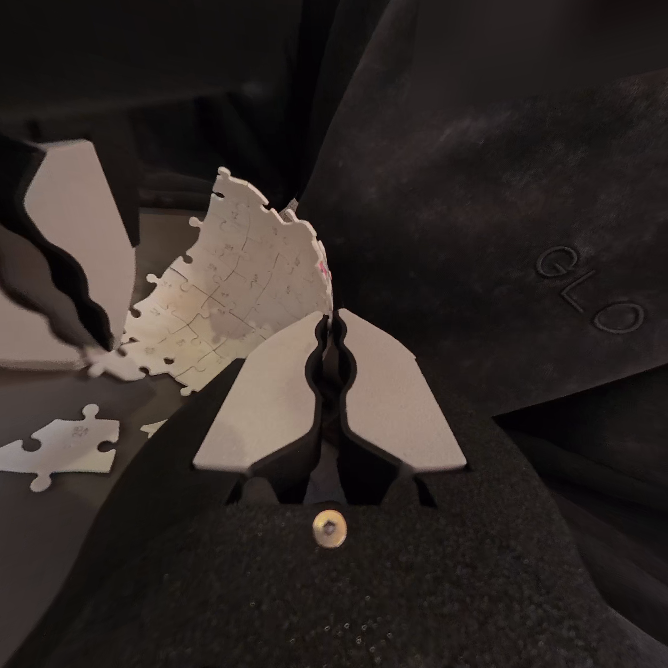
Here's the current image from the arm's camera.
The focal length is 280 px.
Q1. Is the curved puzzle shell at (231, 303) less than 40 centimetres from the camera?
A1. yes

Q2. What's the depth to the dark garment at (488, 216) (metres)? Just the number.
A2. 0.18

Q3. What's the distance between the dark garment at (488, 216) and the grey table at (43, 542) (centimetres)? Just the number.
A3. 27

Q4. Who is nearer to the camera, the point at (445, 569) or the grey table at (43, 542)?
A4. point at (445, 569)

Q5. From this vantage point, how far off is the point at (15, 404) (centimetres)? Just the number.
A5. 12

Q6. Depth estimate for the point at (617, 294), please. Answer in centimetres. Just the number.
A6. 16

